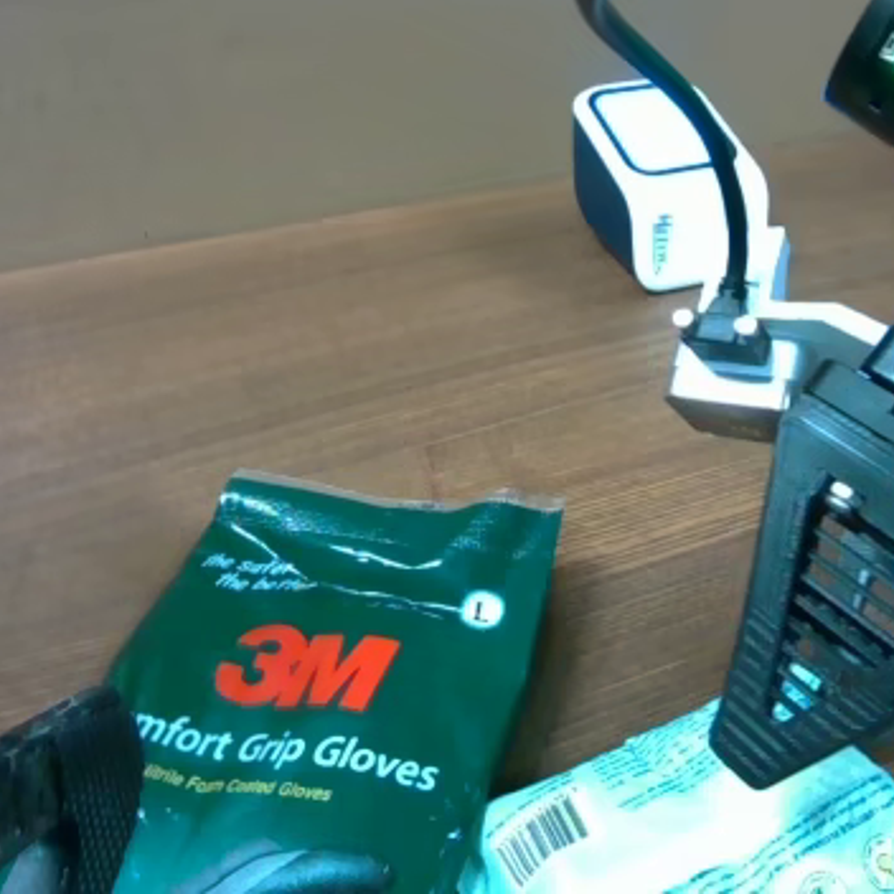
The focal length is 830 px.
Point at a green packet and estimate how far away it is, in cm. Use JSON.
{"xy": [321, 669], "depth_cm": 26.0}
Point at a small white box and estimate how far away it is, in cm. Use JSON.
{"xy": [643, 171], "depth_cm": 46.4}
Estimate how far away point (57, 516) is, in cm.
34.6
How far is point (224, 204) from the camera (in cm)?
55.4
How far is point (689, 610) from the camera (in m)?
0.300
